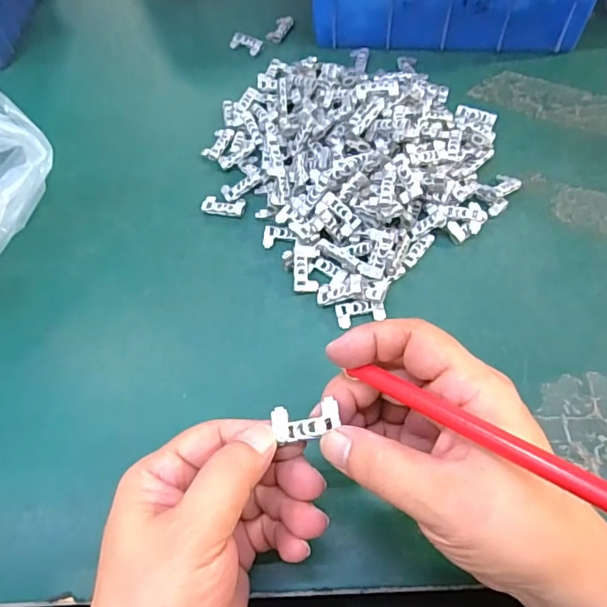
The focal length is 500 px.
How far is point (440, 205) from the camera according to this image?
13.35 inches

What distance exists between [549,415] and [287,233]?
19.7cm

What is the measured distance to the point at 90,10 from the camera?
506 millimetres

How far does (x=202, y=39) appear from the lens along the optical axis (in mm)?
473

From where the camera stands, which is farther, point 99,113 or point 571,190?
point 99,113

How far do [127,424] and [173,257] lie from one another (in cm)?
11.8

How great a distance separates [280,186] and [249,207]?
0.028 meters

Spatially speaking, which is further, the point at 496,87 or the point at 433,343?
the point at 496,87

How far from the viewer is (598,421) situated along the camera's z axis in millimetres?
279

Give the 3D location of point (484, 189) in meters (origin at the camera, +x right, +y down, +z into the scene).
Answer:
(0.126, -0.079, 0.348)

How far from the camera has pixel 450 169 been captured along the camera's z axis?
35.2 centimetres

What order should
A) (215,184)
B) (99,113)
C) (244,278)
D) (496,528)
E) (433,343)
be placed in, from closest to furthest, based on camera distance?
(496,528), (433,343), (244,278), (215,184), (99,113)

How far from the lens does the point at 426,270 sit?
33.3 centimetres

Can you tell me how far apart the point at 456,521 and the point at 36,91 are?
0.476 m

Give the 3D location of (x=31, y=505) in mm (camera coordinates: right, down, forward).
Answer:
(-148, 110, 274)

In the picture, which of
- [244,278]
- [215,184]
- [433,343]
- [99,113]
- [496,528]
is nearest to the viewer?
[496,528]

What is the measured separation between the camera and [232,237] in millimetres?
356

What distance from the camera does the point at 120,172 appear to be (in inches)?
15.64

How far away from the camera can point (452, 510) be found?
0.175 meters

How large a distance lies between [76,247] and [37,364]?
0.092 meters

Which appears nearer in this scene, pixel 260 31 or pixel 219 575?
pixel 219 575

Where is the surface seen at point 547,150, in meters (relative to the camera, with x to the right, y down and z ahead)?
(0.183, -0.115, 0.376)

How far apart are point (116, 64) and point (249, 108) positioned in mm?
155
